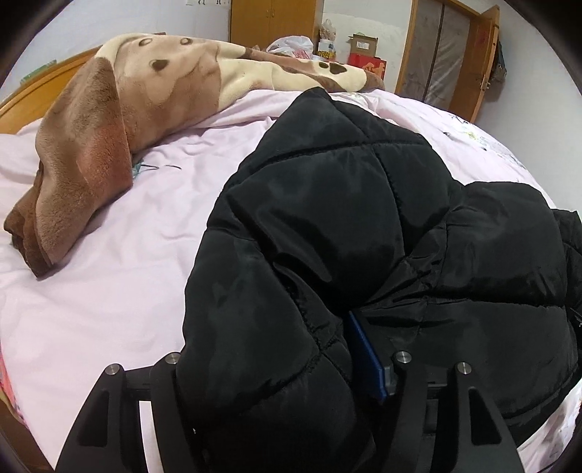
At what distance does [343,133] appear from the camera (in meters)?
0.119

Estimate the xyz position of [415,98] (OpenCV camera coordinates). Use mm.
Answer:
(1613, -1986, 1986)

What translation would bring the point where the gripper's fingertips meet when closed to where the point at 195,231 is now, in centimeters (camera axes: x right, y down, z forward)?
(-10.4, -6.0, 10.5)

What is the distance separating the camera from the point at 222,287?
8.5 centimetres

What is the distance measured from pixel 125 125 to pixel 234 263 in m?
0.363

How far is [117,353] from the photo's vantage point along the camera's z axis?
14.0 cm

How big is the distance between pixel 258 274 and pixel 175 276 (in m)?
0.149

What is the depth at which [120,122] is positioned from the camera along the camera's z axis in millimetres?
217

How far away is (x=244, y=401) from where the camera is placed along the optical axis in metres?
0.059

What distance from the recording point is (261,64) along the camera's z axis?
0.418 m

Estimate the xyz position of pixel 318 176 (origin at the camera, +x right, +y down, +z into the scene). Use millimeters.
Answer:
(15, -39, 108)

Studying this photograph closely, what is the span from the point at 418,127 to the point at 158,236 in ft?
2.012

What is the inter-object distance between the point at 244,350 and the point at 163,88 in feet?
1.433

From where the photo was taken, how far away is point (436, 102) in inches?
75.67

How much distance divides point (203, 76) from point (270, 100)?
155 mm

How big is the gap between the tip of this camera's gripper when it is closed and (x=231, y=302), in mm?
56

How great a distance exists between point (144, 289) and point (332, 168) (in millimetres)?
196

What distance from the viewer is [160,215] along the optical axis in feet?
0.811

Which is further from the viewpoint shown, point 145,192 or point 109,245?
point 145,192

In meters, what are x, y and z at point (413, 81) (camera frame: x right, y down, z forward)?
(1.523, -2.118, 1.802)

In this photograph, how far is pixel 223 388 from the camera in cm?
6.0

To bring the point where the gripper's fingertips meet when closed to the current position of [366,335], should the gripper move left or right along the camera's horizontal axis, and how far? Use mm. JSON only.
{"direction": "right", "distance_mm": 32}

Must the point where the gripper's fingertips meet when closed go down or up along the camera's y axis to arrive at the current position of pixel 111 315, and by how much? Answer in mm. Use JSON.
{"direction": "down", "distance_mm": 24}

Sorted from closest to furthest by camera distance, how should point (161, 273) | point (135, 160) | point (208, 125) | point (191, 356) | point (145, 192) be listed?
1. point (191, 356)
2. point (161, 273)
3. point (145, 192)
4. point (135, 160)
5. point (208, 125)

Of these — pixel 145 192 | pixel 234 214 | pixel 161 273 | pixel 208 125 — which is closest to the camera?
pixel 234 214

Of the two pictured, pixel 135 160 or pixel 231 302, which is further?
pixel 135 160
